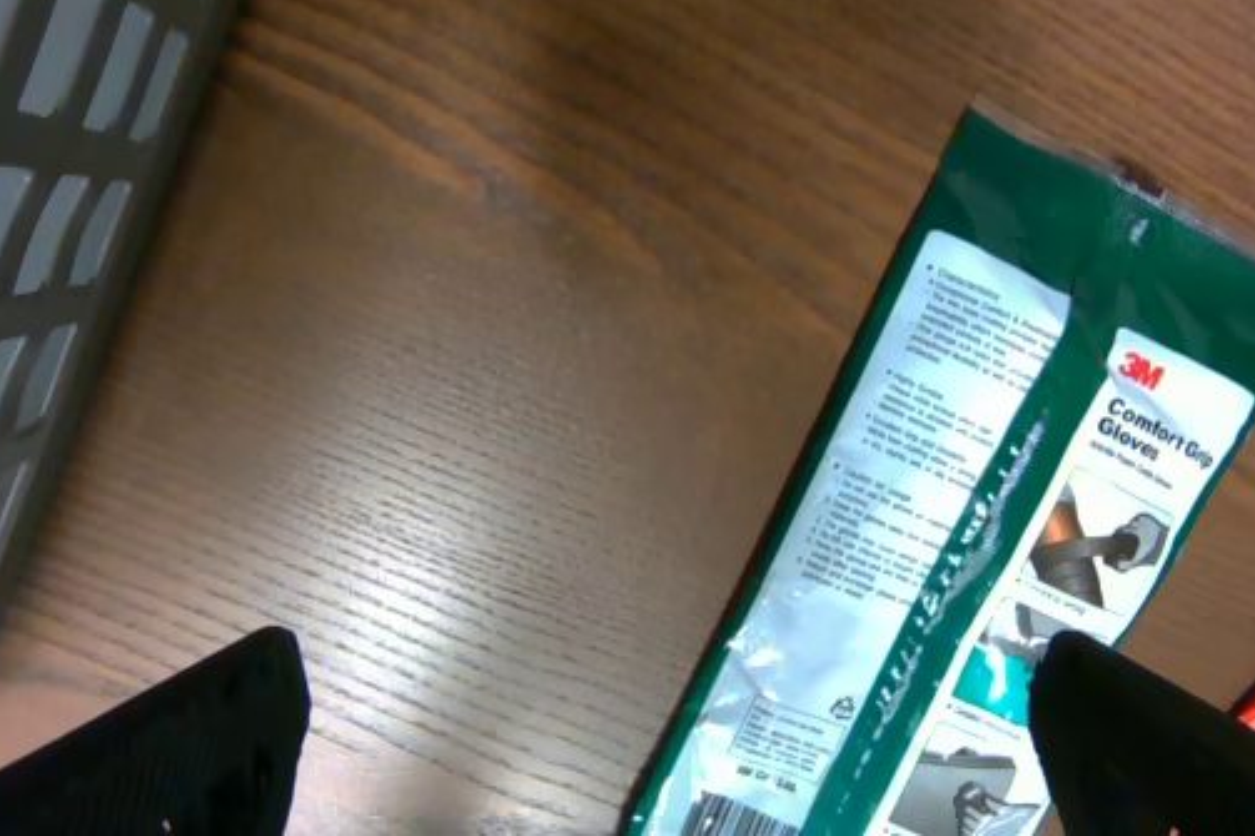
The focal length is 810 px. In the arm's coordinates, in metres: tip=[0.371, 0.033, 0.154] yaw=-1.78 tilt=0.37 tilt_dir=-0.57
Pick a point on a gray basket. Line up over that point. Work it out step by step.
Gray basket: pixel (38, 38)
Where the gripper would land: (587, 440)
Error right in the picture ≈ -0.097 m
Error up in the picture ≈ 0.087 m
Picture right, in the arm's axes = (cos(yaw), sin(yaw)) = (cos(-1.78), sin(-1.78)) = (-0.208, -0.978)
Picture up, in the arm's axes = (-sin(yaw), cos(yaw)) = (0.978, -0.208)
Move = error right × picture right + error up × picture up = -0.097 × (-0.208, -0.978) + 0.087 × (0.978, -0.208) = (0.105, 0.077) m
Target = tip + move = (0.371, 0.033) + (0.105, 0.077) = (0.476, 0.110) m
Distance to move = √(0.105² + 0.077²) = 0.130 m
Lined up before the move (within 0.02 m)? 0.130 ≥ 0.02, so no
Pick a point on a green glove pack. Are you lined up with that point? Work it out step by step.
Green glove pack: pixel (1074, 348)
Where the gripper would land: (587, 440)
Error right in the picture ≈ 0.150 m
Error up in the picture ≈ 0.030 m
Picture right, in the arm's axes = (cos(yaw), sin(yaw)) = (cos(-1.78), sin(-1.78)) = (-0.208, -0.978)
Picture up, in the arm's axes = (-sin(yaw), cos(yaw)) = (0.978, -0.208)
Move = error right × picture right + error up × picture up = 0.150 × (-0.208, -0.978) + 0.030 × (0.978, -0.208) = (-0.002, -0.153) m
Target = tip + move = (0.371, 0.033) + (-0.002, -0.153) = (0.369, -0.120) m
Distance to move = √((-0.002)² + (-0.153)²) = 0.153 m
Lined up (within 0.02 m)? 0.153 ≥ 0.02, so no
